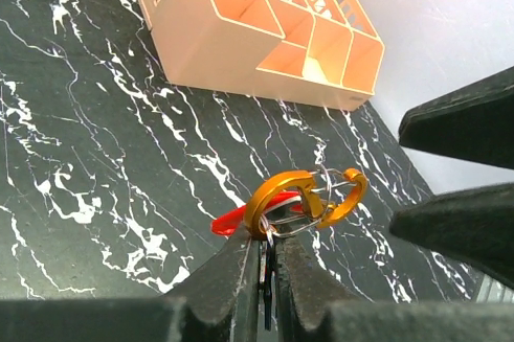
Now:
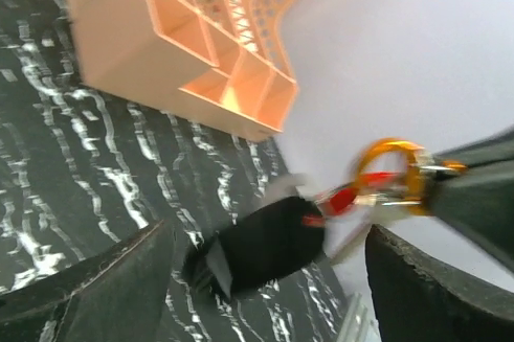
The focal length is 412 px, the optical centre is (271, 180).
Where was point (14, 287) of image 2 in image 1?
[128, 264]
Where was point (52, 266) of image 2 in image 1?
[159, 245]
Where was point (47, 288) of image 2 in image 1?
on the gripper
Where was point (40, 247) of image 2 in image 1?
[146, 229]
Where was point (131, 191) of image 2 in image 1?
[225, 173]
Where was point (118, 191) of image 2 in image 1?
[213, 174]
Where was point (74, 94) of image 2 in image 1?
[161, 93]
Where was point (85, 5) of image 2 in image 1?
[158, 11]
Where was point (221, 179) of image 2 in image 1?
[317, 152]
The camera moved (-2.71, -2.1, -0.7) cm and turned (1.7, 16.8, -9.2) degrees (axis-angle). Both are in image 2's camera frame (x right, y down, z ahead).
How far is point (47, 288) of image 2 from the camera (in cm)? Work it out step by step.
Same point in image 1: it moves with the camera, so can't triangulate
Depth ≈ 8.5 cm
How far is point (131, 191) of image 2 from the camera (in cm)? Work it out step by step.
Same point in image 1: (225, 173)
Lens distortion: small
With the camera's turn undone = (225, 173) rotated by (-1.7, -16.8, 9.2) degrees = (96, 167)
Parallax in x = 96 - 131 = -35 px
Pixels from centre = 96 - 271 = -175 px
Depth = (focal length * move right - pixels from centre * move ahead) / parallax = (412 * (-2.71) - (-175) * (-0.7)) / (-35) = (-1116.52 - 122.5) / (-35) = -1239.02 / (-35) = 35.4 cm
